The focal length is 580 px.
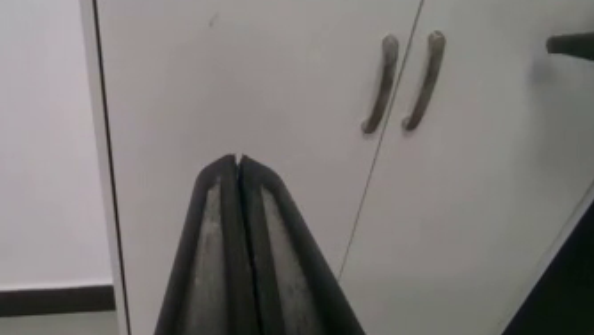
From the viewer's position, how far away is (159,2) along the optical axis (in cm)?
40.3

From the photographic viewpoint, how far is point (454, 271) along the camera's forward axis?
2.345ft

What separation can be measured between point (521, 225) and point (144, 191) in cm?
41.4

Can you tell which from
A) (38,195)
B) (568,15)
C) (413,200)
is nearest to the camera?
(568,15)

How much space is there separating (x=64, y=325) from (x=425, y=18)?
33.00 inches

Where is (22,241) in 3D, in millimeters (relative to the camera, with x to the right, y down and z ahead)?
(-448, 120, 892)

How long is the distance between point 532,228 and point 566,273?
28.0 cm

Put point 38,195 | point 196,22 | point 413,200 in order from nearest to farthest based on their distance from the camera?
point 196,22 < point 413,200 < point 38,195

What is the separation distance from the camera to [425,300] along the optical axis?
2.446ft

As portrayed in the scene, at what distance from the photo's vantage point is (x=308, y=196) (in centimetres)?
57.3

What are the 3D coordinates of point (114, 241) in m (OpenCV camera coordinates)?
(-0.172, 0.070, 0.532)

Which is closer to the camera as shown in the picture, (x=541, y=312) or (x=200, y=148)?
(x=200, y=148)

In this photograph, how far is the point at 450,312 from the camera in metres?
0.776

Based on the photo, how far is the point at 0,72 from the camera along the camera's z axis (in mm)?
699

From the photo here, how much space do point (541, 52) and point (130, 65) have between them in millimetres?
335

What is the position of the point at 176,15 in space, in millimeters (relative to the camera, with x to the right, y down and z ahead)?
(-86, -108, 413)

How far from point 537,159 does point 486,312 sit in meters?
0.262

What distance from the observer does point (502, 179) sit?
622mm

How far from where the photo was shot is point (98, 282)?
0.993 metres

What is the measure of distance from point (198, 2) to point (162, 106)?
0.089 m

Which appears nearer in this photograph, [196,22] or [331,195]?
[196,22]

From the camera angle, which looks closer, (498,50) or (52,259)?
(498,50)

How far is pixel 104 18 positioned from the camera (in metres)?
0.396
